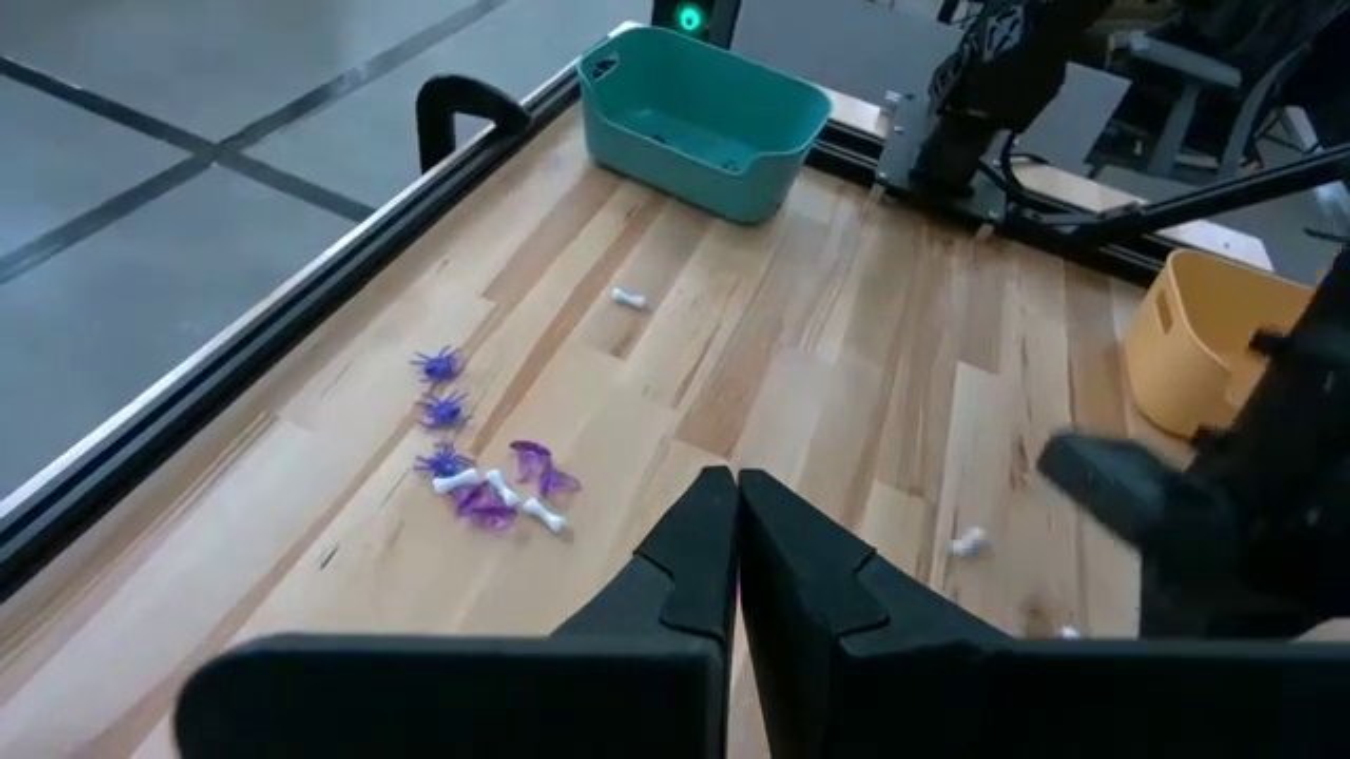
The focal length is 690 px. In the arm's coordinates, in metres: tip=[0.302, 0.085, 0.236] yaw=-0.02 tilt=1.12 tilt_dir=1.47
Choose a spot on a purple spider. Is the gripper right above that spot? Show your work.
Purple spider: at (444, 365)
Spot straight below the gripper: below the image
Offset right in the image ≈ -0.126 m
Offset up in the image ≈ 0.248 m
Image right, in the arm's axes = (cos(yaw), sin(yaw)) = (cos(-0.02), sin(-0.02)) = (1.000, -0.020)
Image up, in the arm's axes = (-sin(yaw), cos(yaw)) = (0.020, 1.000)
Move = offset right × image right + offset up × image up = -0.126 × (1.000, -0.020) + 0.248 × (0.020, 1.000) = (-0.121, 0.251) m
Target = tip + move = (0.302, 0.085) + (-0.121, 0.251) = (0.181, 0.336) m
Length of the move = √((-0.121)² + 0.251²) = 0.279 m
Lined up (within 0.02 m)? 0.279 ≥ 0.02, so no
